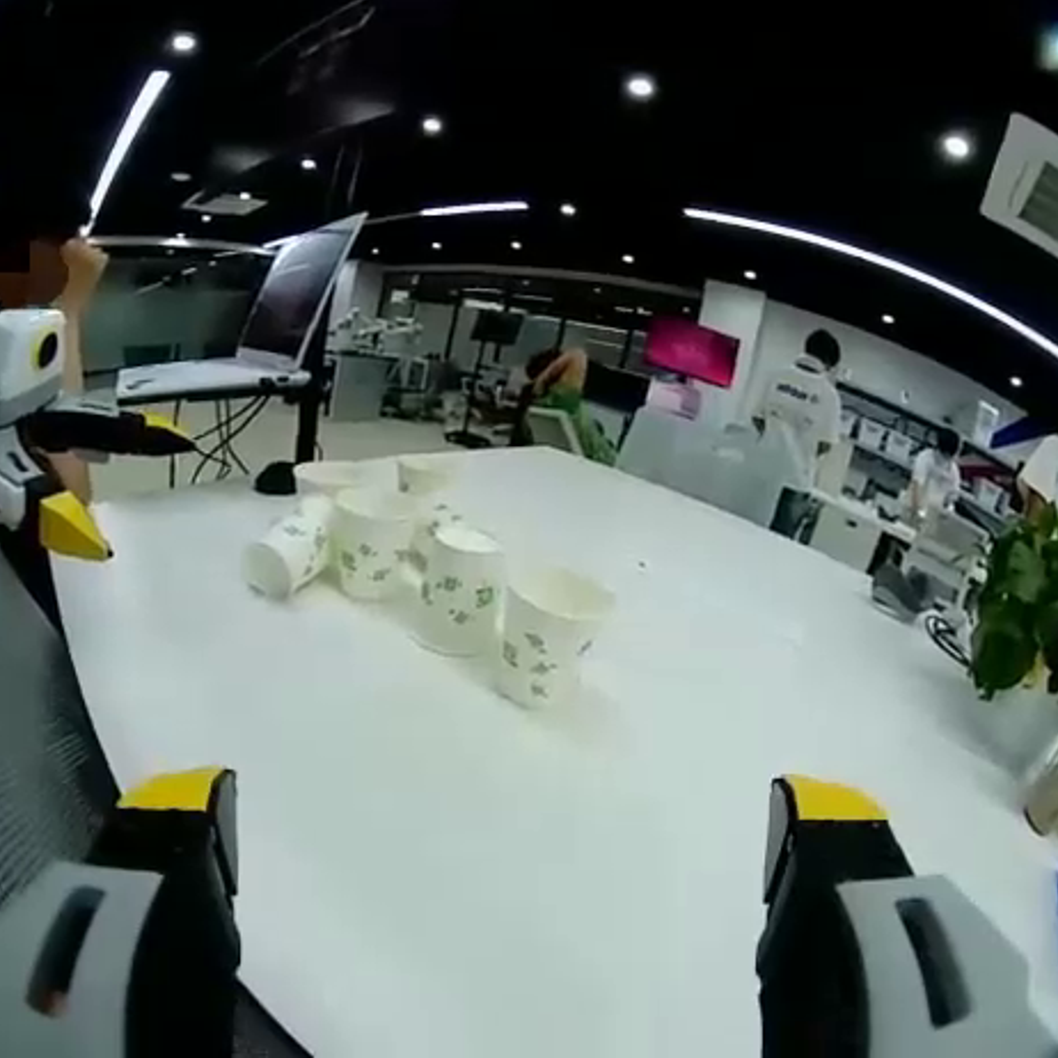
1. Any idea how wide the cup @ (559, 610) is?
5.6 cm
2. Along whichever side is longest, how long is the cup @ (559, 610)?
10.0 cm
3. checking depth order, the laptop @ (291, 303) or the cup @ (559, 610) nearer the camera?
the cup
